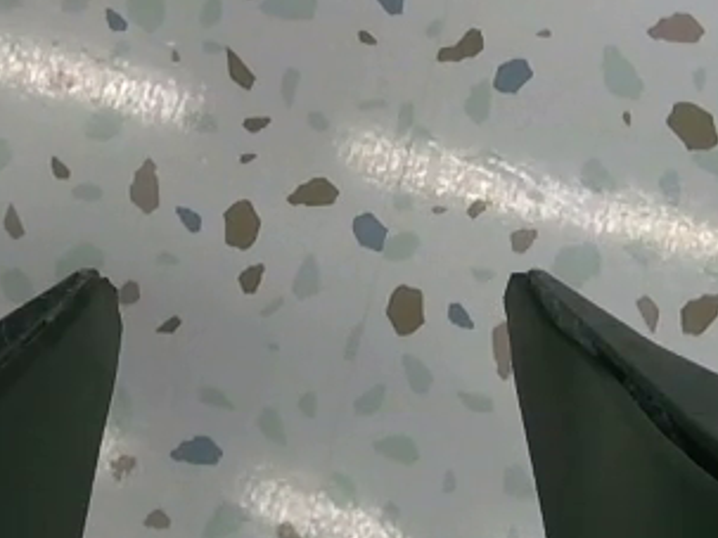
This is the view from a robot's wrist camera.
Operator: Find the distance between the point at <124, 205> and the camera.
Robot: 363 mm
Operator: What's the camera depth reading for the point at <297, 496>?
Robot: 364 mm
Operator: is the point at <404, 183> behind the point at <688, 411> depth-wise
Robot: Yep
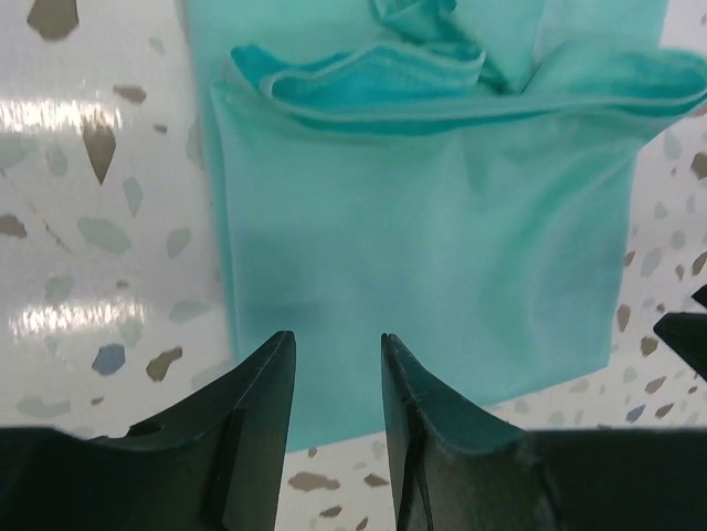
Operator: Find the distance between the point at <563, 155> and the camera.
Robot: 220 mm
Operator: What's the camera depth reading for the point at <3, 371>?
Robot: 175 mm
Operator: is the point at <323, 79> behind the point at <270, 490> depth-wise
Robot: Yep
